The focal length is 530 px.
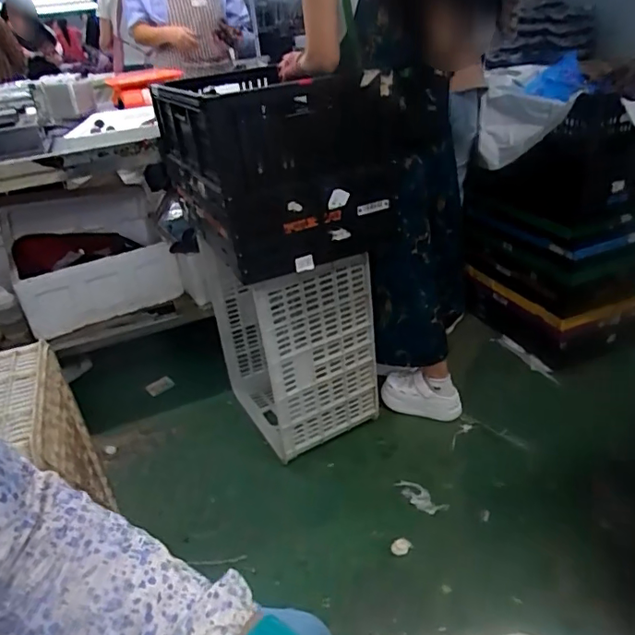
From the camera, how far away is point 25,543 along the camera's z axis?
1.113 feet

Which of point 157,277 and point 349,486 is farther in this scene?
point 157,277

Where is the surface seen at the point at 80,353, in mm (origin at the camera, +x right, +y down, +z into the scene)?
(-976, 150, 2182)

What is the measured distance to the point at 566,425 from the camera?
6.421ft

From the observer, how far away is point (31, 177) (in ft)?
6.436

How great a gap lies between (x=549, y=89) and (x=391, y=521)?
1767 mm

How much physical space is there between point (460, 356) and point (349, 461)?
792mm

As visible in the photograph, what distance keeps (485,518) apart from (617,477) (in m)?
0.349

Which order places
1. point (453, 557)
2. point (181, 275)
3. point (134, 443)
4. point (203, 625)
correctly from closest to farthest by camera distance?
point (203, 625)
point (453, 557)
point (134, 443)
point (181, 275)

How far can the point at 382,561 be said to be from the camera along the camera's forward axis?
4.236 ft

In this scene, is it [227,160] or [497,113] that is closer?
[227,160]

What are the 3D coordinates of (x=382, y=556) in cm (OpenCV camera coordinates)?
(16.0, 58.7, 130.3)

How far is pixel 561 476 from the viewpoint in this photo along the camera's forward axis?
1.409 metres

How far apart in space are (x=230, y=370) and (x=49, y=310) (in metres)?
0.745

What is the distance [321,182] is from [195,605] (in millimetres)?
1028

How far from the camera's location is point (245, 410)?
191.0cm

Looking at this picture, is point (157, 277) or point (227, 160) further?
point (157, 277)

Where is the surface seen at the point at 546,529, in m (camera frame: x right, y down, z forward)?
(0.567, 0.524, 1.309)

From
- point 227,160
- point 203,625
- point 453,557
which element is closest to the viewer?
point 203,625

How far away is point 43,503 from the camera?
359mm

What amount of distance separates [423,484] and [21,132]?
1.749 m

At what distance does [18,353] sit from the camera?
3.656ft

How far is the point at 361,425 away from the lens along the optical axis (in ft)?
5.569
